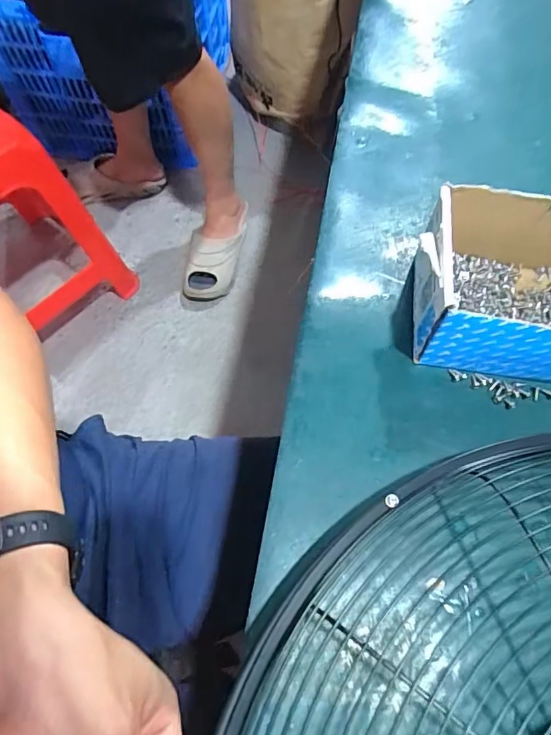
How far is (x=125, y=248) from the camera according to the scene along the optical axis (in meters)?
1.34

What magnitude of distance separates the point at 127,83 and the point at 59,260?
46.7 centimetres

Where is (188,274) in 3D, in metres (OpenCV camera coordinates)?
(-0.205, -0.225, 1.218)

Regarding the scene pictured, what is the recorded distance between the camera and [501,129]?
1.491 ft

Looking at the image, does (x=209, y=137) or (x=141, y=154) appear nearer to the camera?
(x=209, y=137)

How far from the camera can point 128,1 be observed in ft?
2.64

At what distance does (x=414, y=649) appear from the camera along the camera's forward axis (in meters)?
0.27

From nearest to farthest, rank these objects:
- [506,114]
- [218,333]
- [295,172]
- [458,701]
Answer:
[458,701] → [506,114] → [218,333] → [295,172]

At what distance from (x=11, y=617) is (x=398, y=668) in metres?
0.20

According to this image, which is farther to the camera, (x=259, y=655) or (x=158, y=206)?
(x=158, y=206)

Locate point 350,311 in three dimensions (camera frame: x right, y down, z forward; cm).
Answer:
(5.8, -4.2, 36.3)

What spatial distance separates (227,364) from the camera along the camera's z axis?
118.6 cm

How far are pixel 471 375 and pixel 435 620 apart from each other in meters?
0.16

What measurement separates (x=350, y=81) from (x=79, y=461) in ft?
1.46

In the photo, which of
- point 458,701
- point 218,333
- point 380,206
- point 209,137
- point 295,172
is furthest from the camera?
point 295,172

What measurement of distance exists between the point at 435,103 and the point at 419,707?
487 mm

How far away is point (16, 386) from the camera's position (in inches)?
12.44

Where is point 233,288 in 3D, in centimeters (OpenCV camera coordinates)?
(-9.8, -19.7, 123.4)

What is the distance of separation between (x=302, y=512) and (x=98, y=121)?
130.5 cm

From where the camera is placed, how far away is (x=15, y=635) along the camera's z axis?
22.2 centimetres

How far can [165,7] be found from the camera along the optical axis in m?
0.78

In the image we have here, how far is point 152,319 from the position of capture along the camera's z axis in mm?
1209

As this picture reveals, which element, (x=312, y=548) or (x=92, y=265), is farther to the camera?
(x=92, y=265)
